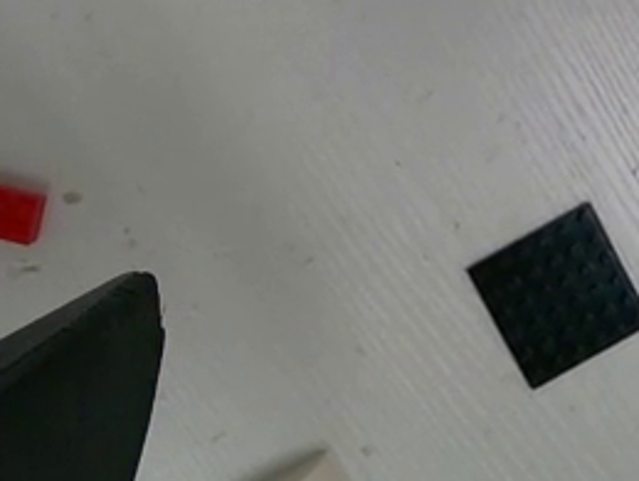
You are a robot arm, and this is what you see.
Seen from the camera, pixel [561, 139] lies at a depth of 0.322 metres.
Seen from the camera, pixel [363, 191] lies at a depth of 0.327 metres.
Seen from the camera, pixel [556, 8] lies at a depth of 0.316 metres.
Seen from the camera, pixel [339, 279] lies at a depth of 0.331 metres.
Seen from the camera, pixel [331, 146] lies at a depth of 0.326 metres.
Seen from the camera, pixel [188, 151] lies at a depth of 0.328 metres.
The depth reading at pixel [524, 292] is 0.328 metres.
